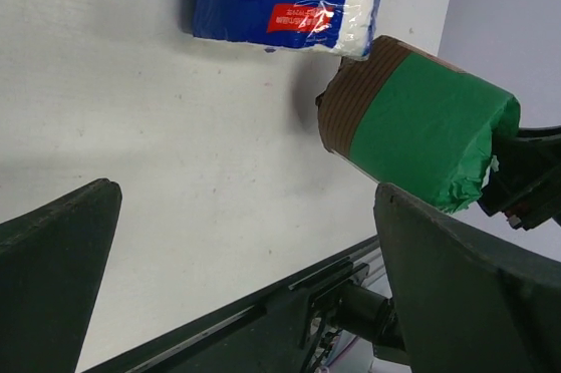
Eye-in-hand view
I'm aiming for the green roll near x=410, y=114: left or right from here? right
